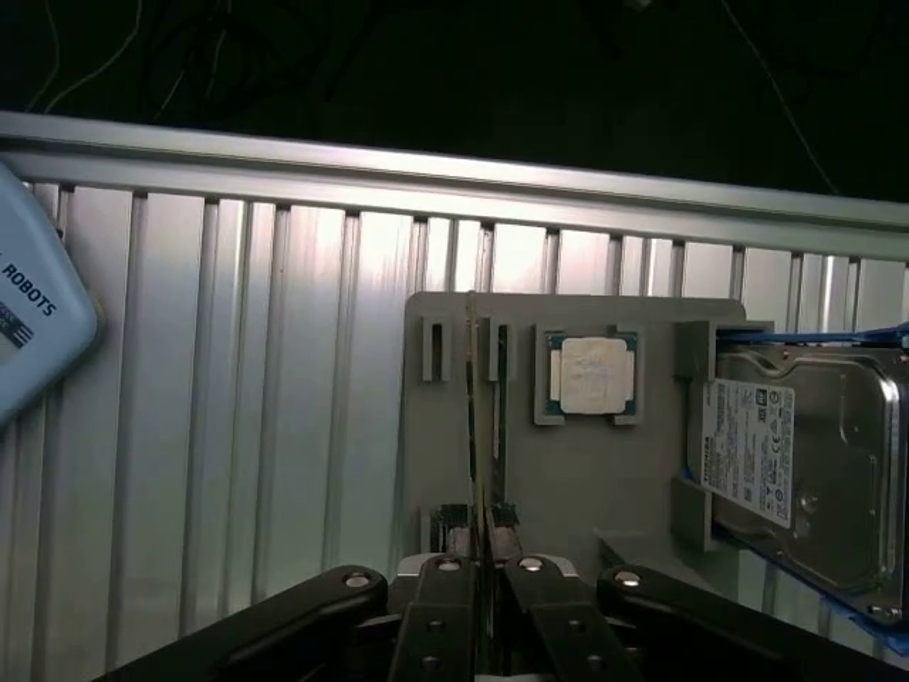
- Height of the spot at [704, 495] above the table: 47 mm.
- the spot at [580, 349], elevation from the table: 24 mm.
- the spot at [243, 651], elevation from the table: 247 mm.
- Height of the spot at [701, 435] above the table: 33 mm.
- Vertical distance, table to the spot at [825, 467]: 124 mm.
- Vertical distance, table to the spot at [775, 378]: 93 mm.
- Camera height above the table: 328 mm.
